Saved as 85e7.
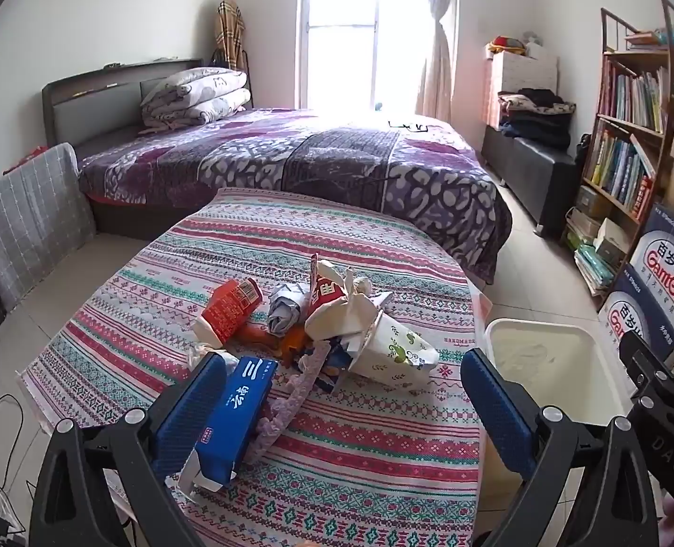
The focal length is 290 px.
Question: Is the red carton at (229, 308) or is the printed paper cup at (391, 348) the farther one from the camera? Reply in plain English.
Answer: The red carton.

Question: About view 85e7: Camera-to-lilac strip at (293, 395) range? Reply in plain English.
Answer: 26.3 centimetres from the camera.

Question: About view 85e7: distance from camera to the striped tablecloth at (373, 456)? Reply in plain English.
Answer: I'd say 23.0 centimetres.

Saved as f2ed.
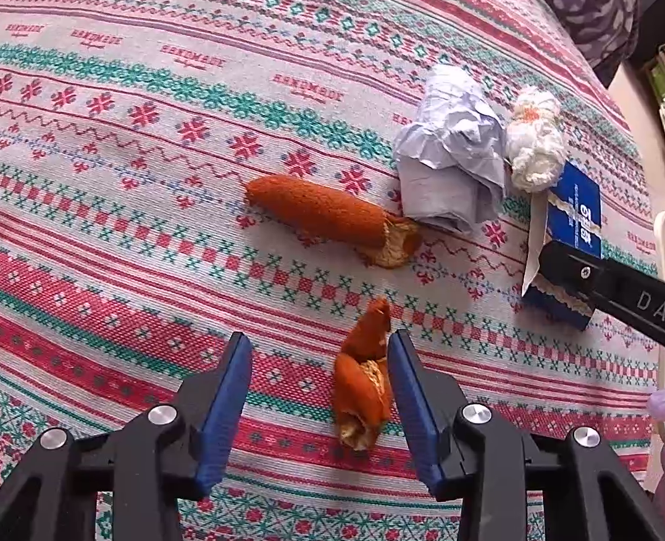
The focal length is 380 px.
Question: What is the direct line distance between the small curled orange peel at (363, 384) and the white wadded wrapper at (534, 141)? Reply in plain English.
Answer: approx 15.6 centimetres

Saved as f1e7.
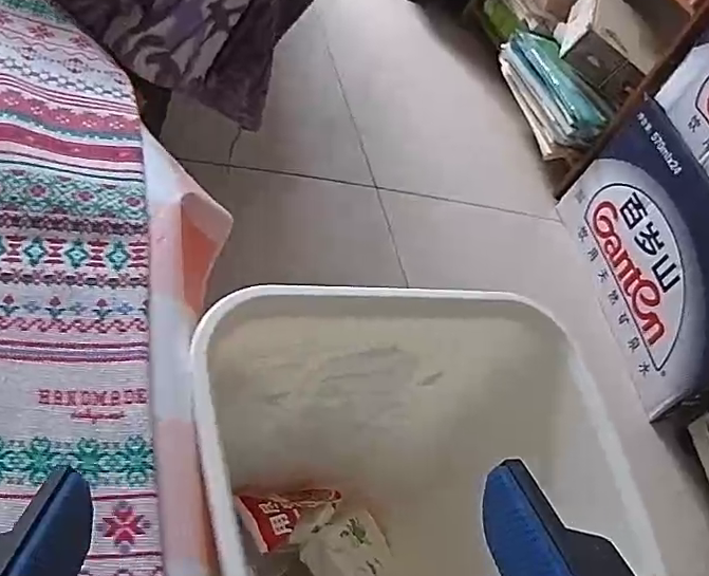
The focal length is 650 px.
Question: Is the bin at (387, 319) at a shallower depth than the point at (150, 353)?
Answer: No

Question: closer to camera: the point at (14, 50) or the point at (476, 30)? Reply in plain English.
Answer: The point at (14, 50) is nearer.

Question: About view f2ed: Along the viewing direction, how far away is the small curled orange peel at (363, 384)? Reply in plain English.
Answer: 14.3 centimetres, roughly.

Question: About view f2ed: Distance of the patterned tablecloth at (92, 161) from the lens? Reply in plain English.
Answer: Close to 15.4 centimetres.

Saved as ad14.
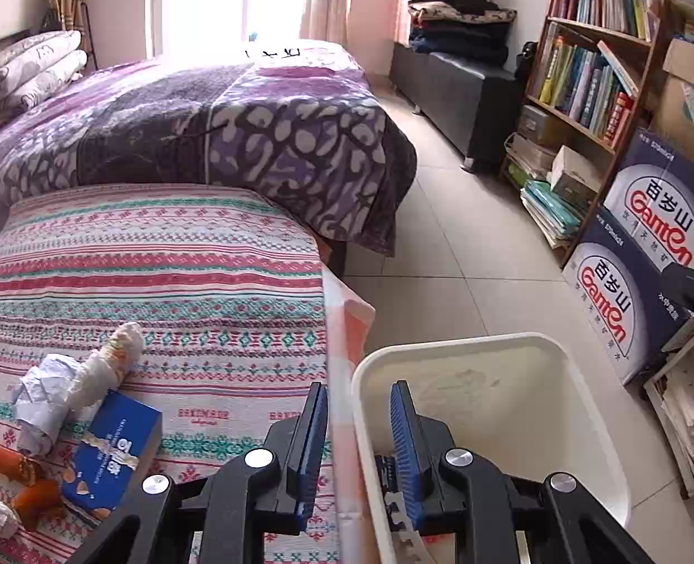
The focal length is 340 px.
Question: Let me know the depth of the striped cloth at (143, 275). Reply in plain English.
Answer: Looks like 31.1 centimetres.

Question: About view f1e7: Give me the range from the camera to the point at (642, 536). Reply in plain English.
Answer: Estimated at 30.3 centimetres.

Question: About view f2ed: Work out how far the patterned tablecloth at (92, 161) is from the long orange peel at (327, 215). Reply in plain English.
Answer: Approximately 11.9 centimetres.

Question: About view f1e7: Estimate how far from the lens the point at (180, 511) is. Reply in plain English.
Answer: It's roughly 21.7 centimetres from the lens.

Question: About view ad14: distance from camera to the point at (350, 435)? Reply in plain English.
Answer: I'd estimate 22.3 centimetres.

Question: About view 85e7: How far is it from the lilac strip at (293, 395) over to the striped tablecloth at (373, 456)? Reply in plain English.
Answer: Roughly 9.8 centimetres.

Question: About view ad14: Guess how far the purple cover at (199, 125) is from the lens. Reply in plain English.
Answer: About 46.3 centimetres from the camera.

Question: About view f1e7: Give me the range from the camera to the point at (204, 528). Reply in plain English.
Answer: Approximately 22.2 centimetres.

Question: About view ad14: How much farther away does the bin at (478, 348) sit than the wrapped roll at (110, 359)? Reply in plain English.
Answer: Roughly 8.3 centimetres.

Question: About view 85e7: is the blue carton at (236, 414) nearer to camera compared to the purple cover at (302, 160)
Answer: Yes

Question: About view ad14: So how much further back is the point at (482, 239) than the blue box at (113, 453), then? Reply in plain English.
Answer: It's 70.7 centimetres farther away.

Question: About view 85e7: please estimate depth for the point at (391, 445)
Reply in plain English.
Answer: Approximately 23.9 centimetres.

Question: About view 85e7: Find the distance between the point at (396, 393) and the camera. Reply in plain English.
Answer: 28.8 centimetres.

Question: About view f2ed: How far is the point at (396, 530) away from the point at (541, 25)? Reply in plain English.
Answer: Close to 42.9 centimetres.

